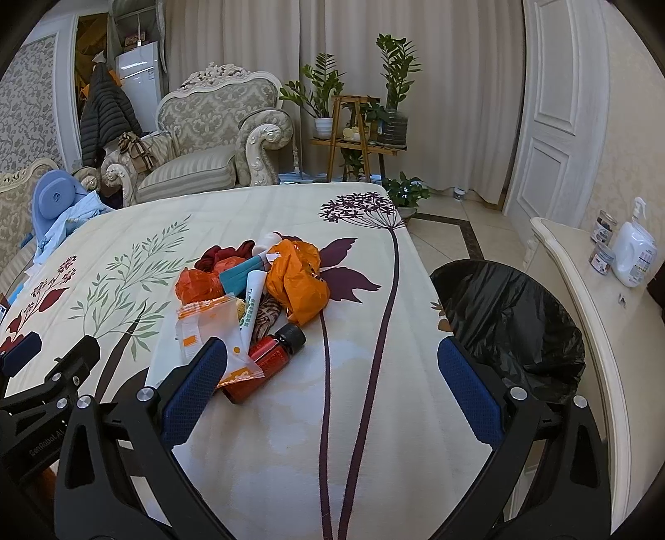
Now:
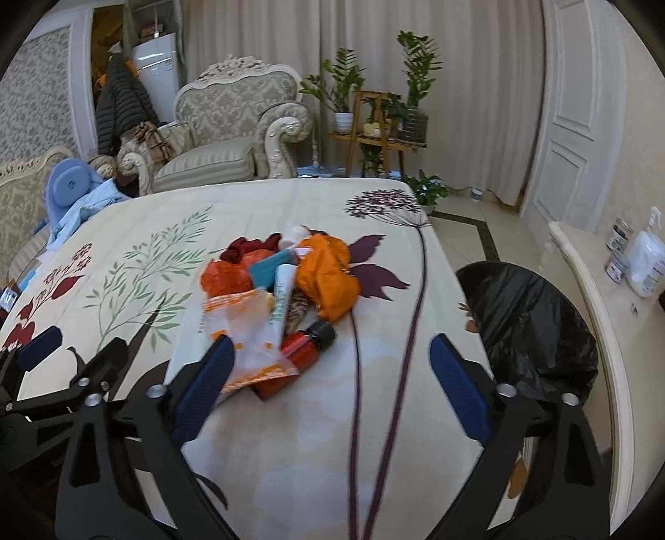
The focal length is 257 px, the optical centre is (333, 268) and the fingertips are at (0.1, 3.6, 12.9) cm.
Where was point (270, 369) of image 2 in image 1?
[238, 372]
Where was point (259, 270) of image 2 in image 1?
[230, 277]
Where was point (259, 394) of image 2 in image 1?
[230, 398]
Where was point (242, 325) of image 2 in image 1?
[212, 330]
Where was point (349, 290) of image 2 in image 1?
[318, 294]
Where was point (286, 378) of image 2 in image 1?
[254, 381]
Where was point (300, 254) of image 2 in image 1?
[270, 260]
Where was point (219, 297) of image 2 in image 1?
[191, 304]
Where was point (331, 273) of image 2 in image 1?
[299, 277]
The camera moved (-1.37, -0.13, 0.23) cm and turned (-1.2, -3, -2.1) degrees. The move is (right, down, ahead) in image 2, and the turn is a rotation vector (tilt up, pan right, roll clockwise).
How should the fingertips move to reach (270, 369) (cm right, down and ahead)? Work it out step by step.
In image 1: (238, 372)
Lens distortion: too large to triangulate
Depth ~ 13.1 cm
Right of the camera ~ -3.5 cm
Down from the camera ~ 5.6 cm
Offset = (right, down, depth) - fingertips = (-3.5, 5.6, 13.1) - (0.1, 3.6, 12.9) = (-3.6, 2.0, 0.2) cm
Between the fingers? no
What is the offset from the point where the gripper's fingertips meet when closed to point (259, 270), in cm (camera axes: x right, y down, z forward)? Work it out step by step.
In image 1: (230, 277)
Lens distortion: too large to triangulate
Depth ~ 18.9 cm
Right of the camera ~ -5.6 cm
Down from the camera ~ 0.1 cm
Offset = (right, down, depth) - fingertips = (-5.6, 0.1, 18.9) - (0.1, 3.6, 12.9) = (-5.7, -3.5, 6.0) cm
Between the fingers? no
